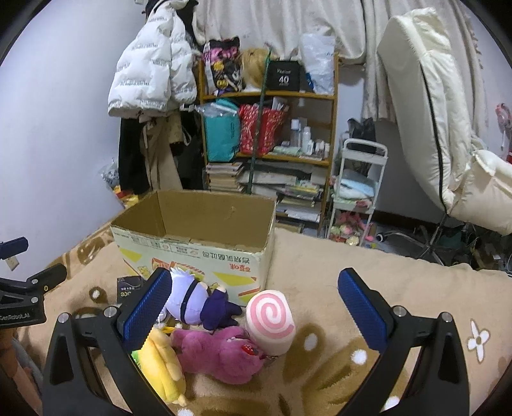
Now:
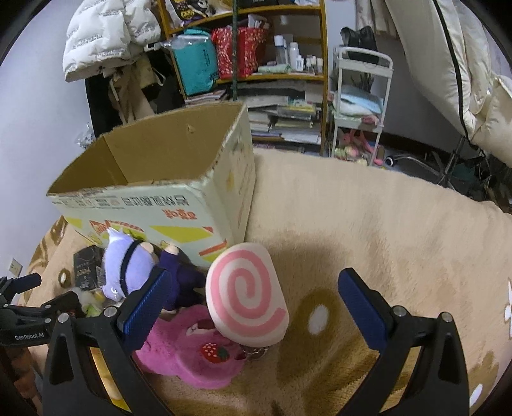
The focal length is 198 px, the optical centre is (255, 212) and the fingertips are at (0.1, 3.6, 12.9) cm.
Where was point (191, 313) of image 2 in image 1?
[230, 330]
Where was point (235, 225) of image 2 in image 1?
[264, 279]
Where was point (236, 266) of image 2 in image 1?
[266, 301]
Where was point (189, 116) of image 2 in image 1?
[234, 200]
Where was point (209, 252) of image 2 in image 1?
[246, 293]
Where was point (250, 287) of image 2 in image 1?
[274, 313]
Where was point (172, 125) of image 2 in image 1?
[219, 203]
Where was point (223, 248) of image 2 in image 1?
[257, 291]
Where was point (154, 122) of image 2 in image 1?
[204, 196]
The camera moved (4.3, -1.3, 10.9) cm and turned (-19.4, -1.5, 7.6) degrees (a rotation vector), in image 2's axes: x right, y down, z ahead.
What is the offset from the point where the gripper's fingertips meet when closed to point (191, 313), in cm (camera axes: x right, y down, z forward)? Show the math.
Match in image 1: (230, 330)
Lens distortion: too large to triangulate
Depth by eye ≈ 14.7 cm
Right of the camera ≈ -5.4 cm
Down from the camera ≈ 8.6 cm
Offset = (right, down, depth) - fingertips = (-5.4, 8.6, 14.7) - (0.1, 3.6, 12.9) = (-5.5, 5.0, 1.8) cm
Is that point where the fingertips would close? no
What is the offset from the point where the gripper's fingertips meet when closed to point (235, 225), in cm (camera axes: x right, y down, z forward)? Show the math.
Match in image 1: (264, 279)
Lens distortion: small
Corrected for the turn = (264, 279) rotated by (19.4, 1.5, -7.6) degrees = (273, 208)
Disparity in x = 273 - 235 = 38 px
Pixels from centre = 273 - 255 = 18 px
Depth = (focal length * move right - pixels from centre * move ahead) / disparity = (198 * 4.3 - 18 * 10.9) / 38 = (851.4 - 196.2) / 38 = 655.2 / 38 = 17.2 cm
Right of the camera = (x - centre x) * depth / focal length = (235 - 255) * 17.2 / 198 = -1.7 cm
Down from the camera = (y - centre y) * depth / focal length = (225 - 212) * 17.2 / 198 = 1.1 cm
Offset = (right, down, depth) - fingertips = (-1.7, 1.1, 17.2) - (0.1, 3.6, 12.9) = (-1.8, -2.5, 4.3) cm
Is that point where the fingertips would close? no
